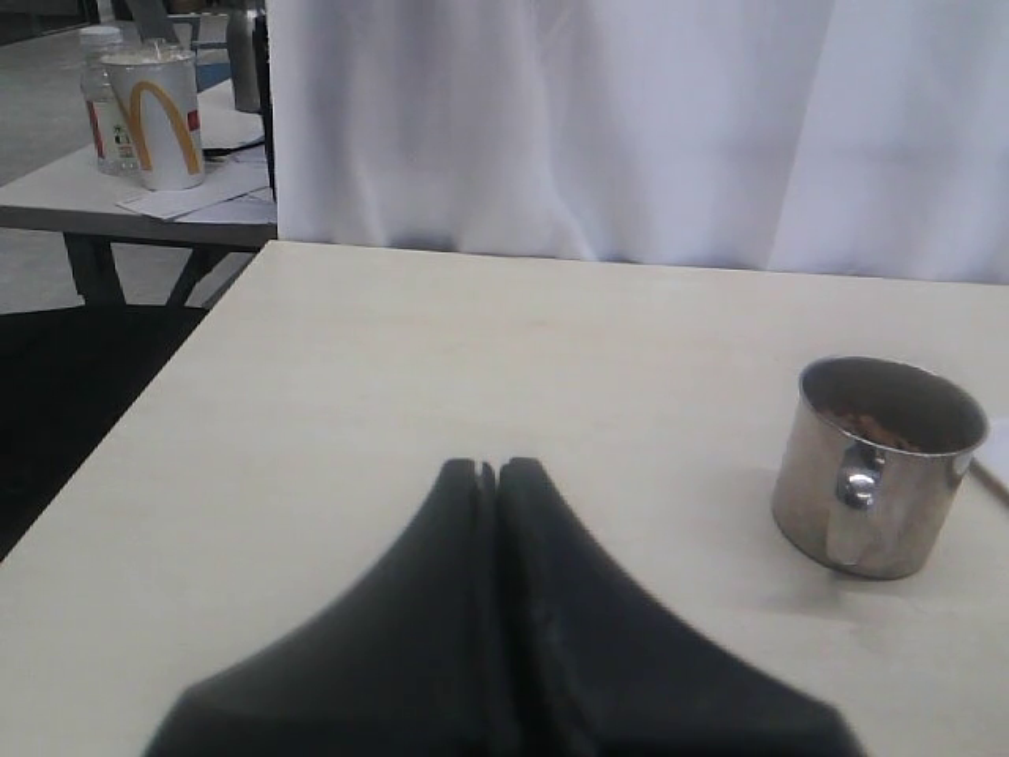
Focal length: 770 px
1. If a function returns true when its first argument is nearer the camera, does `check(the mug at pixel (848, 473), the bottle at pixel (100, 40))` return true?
Yes
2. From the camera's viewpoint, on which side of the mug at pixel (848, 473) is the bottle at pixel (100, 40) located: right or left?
Left
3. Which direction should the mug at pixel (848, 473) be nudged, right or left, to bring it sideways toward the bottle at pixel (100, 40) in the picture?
Left
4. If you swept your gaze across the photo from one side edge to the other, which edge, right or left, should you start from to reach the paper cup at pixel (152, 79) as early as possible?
Left
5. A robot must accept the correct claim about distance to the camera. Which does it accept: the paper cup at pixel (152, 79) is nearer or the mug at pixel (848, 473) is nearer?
The mug is nearer
